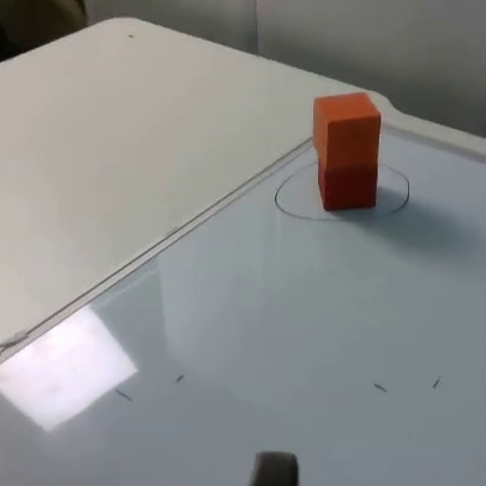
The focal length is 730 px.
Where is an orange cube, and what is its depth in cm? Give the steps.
Pixel: (346, 124)
Edges: (347, 95), (347, 167)
Size in pixels = 167 - 95 = 72 px
Physical size: about 6.5 cm
Depth = focal length * physical size / size in pixels = 730 * 6.5 / 72 = 65.9 cm
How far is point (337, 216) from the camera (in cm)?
70.5
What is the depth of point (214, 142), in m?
0.835
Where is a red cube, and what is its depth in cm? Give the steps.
Pixel: (348, 183)
Edges: (321, 187), (376, 187)
Size in pixels = 376 - 321 = 55 px
Physical size: about 5.3 cm
Depth = focal length * physical size / size in pixels = 730 * 5.3 / 55 = 70.3 cm
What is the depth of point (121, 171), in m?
0.795
